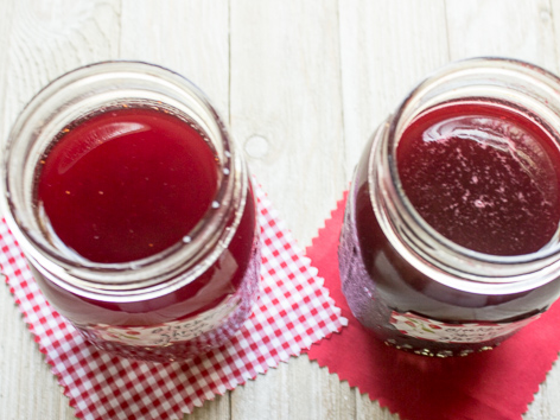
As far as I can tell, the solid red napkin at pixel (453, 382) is 0.44 meters from the camera.
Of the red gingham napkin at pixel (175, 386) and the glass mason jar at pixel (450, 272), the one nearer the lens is the glass mason jar.
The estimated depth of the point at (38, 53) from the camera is 0.47 meters.
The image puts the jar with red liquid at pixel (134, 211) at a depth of 0.35 meters.
